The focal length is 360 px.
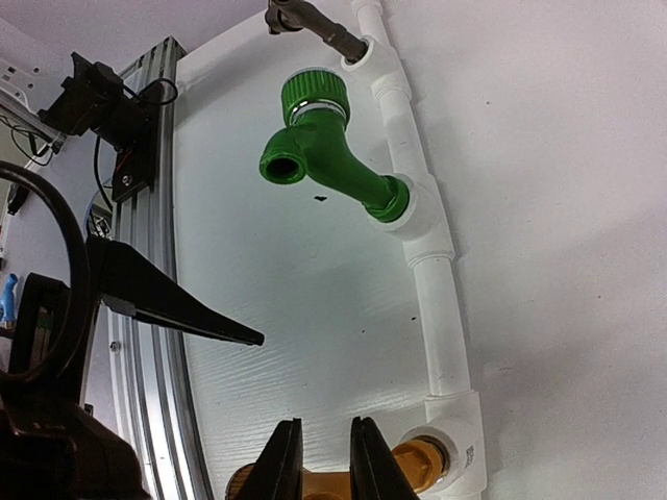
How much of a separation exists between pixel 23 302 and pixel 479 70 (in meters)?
0.368

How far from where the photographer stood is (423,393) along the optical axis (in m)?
0.222

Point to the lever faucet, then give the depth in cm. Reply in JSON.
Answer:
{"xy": [313, 23], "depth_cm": 23.6}

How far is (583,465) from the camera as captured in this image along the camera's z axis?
164 mm

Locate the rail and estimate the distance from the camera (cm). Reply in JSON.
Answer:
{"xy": [443, 313], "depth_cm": 22.3}

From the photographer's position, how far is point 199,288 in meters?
0.319

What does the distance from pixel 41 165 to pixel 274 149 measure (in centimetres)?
72.2

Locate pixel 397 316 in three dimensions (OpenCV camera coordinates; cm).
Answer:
(5.0, 4.6, 24.7)

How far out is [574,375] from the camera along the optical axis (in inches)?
7.37

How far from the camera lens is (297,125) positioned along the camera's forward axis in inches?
6.58

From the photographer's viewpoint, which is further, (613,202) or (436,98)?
(436,98)

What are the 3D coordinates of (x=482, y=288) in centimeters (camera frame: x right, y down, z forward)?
(10.7, 2.6, 23.1)

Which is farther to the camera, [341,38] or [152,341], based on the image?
[152,341]

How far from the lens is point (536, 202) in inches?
9.21

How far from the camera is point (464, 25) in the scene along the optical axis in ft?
1.027

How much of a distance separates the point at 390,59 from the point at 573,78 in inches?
6.89

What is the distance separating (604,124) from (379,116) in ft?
0.672

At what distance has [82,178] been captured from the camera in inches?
18.69
